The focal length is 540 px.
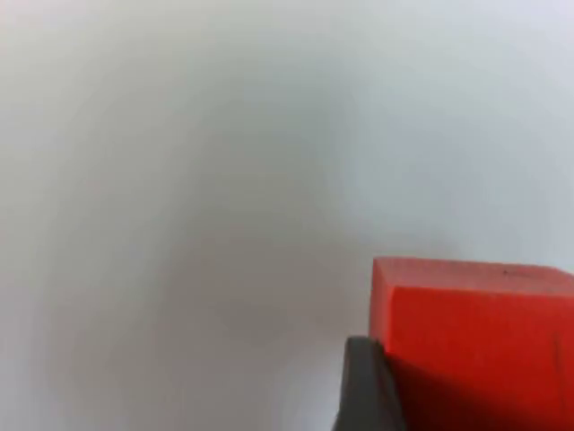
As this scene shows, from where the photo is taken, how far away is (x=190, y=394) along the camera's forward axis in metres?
0.20

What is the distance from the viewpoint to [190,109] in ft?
0.65

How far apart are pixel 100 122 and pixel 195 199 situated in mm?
43

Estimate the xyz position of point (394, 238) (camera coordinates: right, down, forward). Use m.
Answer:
(0.040, 0.003, 0.202)

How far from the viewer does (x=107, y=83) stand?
0.647ft

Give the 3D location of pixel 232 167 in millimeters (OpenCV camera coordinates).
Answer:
(-19, -23, 199)

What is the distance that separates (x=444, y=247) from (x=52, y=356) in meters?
0.15

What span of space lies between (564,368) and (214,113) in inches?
5.54

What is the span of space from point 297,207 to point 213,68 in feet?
0.19

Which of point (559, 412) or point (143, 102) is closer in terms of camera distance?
point (559, 412)

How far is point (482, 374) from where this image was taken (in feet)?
0.34

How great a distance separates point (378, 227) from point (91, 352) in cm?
11.2

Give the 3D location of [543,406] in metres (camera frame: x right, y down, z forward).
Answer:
(0.048, 0.033, 0.103)

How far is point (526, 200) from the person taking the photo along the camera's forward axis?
0.667ft

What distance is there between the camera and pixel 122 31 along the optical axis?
196 mm

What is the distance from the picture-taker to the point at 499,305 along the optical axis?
10.5cm

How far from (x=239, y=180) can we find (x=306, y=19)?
6.3cm

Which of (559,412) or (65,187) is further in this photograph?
(65,187)

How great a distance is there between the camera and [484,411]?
4.14 inches

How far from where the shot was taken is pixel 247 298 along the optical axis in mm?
200

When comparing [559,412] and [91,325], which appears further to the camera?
[91,325]
